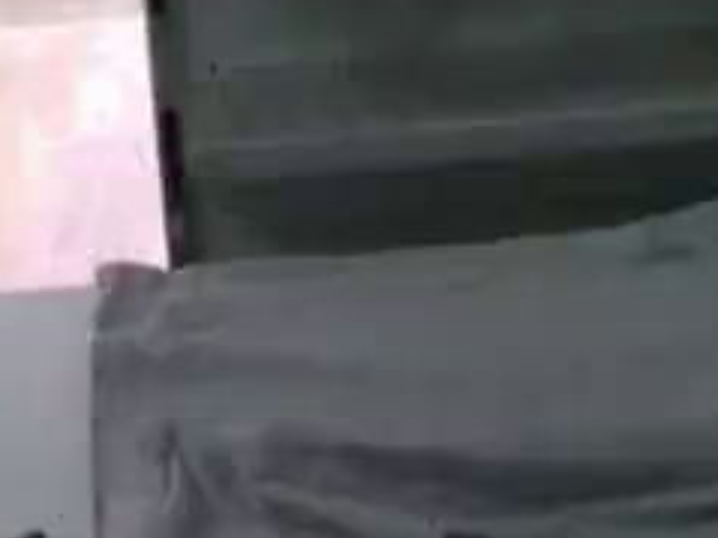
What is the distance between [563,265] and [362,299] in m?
0.10

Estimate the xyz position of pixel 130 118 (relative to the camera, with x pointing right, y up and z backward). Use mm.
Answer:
(-371, 242, -1574)

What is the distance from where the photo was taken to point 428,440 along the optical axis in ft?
1.15

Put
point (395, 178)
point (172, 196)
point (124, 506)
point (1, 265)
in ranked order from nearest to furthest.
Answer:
point (124, 506) → point (172, 196) → point (395, 178) → point (1, 265)

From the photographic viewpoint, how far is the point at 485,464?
330 millimetres

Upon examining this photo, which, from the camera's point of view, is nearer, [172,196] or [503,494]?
[503,494]

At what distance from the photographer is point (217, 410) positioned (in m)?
0.37

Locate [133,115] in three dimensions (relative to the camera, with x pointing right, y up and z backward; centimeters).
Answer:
(-36.5, 24.7, -157.3)

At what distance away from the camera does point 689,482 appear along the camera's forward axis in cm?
33.0

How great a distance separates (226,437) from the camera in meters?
0.35

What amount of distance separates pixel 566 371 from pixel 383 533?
130 millimetres

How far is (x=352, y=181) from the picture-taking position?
1.43 metres

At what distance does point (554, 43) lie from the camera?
1445 millimetres

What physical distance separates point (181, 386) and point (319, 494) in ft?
0.32

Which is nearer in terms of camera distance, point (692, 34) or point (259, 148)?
point (259, 148)

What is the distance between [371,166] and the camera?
1.07 m

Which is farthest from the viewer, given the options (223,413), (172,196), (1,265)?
(1,265)

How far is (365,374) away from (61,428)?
0.12m

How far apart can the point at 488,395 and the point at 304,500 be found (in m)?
0.10

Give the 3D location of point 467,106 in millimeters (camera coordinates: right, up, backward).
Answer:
(113, 178, -1143)

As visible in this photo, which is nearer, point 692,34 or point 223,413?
point 223,413

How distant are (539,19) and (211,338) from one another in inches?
44.28

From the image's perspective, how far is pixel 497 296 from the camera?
1.560 feet
